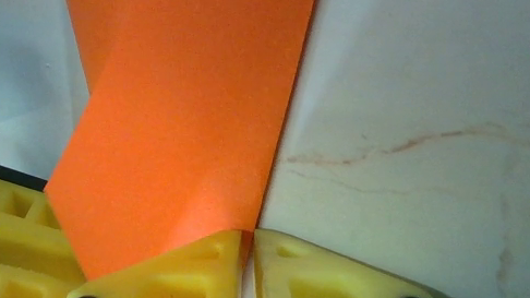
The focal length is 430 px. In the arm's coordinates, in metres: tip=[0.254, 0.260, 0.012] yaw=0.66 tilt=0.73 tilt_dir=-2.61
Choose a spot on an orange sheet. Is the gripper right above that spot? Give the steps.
Orange sheet: at (166, 163)
Going straight down, the gripper lands at: (254, 247)
Offset right in the picture ≈ -0.023 m
Offset up in the picture ≈ 0.015 m
Picture right, in the arm's axes = (cos(yaw), sin(yaw)) = (cos(0.66), sin(0.66)) = (0.790, 0.613)
Picture up, in the arm's axes = (-sin(yaw), cos(yaw)) = (-0.613, 0.790)
Move = offset right × picture right + offset up × picture up = -0.023 × (0.790, 0.613) + 0.015 × (-0.613, 0.790) = (-0.027, -0.002) m
Goal = tip + move = (0.254, 0.260) + (-0.027, -0.002) = (0.227, 0.258) m
Length of the move = √((-0.027)² + (-0.002)²) = 0.027 m
Lined up (within 0.02 m)? 0.027 ≥ 0.02, so no
